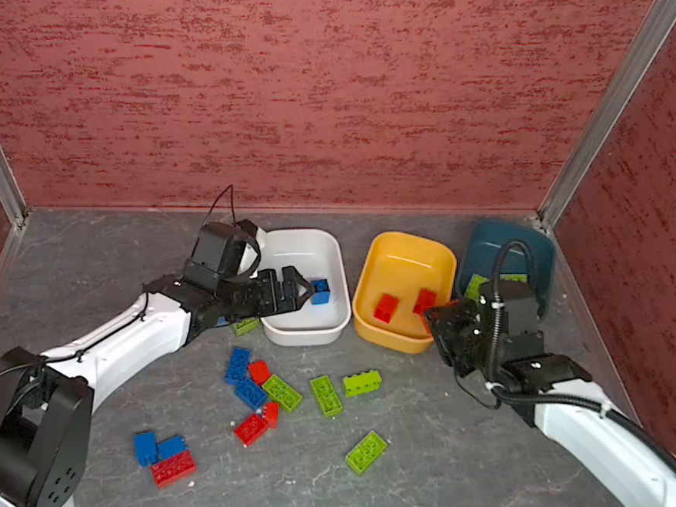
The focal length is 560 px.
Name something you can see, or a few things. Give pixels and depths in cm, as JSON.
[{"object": "green lego brick", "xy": [370, 381], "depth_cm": 95.5}, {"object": "green lego brick", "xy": [365, 454], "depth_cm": 88.2}, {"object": "green lego brick tilted", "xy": [280, 390], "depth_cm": 94.5}, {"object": "green lego brick upright", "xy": [324, 389], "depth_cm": 95.4}, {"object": "blue lego brick small", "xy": [174, 446], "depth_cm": 89.1}]
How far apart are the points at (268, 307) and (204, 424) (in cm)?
26.5
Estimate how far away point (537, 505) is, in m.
0.854
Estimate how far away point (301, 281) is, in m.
0.838
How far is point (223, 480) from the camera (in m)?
0.868
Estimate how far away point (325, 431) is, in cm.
91.9
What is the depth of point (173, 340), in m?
0.632
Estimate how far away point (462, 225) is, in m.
1.237
